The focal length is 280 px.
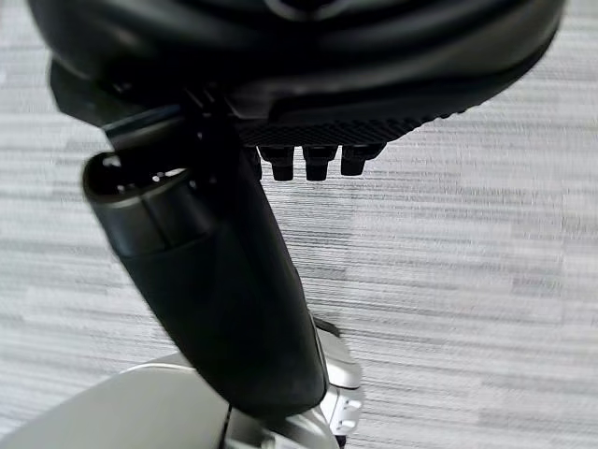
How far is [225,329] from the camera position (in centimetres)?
7.2

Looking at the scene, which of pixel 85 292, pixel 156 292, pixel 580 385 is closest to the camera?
pixel 156 292

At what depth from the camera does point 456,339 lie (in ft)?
1.889

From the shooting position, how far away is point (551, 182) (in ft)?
1.926

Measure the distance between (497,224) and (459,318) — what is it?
21.1 centimetres

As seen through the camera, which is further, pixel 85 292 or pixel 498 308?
pixel 85 292

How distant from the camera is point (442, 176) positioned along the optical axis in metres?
0.607

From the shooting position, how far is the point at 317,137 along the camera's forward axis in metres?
0.075

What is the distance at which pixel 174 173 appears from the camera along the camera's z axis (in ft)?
0.181

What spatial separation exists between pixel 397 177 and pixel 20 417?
1058 millimetres

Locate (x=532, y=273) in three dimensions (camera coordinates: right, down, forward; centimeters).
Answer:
(47.8, 8.3, 57.4)

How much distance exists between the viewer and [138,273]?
0.060 m

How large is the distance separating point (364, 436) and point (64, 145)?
99.4 centimetres

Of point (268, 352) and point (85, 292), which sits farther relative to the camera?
point (85, 292)

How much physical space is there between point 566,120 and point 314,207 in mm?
573

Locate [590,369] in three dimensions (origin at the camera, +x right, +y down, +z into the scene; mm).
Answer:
(583, 272, 548)

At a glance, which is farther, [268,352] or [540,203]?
[540,203]

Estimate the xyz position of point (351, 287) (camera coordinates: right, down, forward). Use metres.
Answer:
(0.115, 0.117, 0.604)

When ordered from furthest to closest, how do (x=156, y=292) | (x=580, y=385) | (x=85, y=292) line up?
(x=85, y=292), (x=580, y=385), (x=156, y=292)

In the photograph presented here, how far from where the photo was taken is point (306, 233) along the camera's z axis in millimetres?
626

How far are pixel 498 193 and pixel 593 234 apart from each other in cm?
20.6

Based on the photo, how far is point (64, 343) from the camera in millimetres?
668

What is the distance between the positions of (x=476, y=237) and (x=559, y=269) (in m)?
0.174
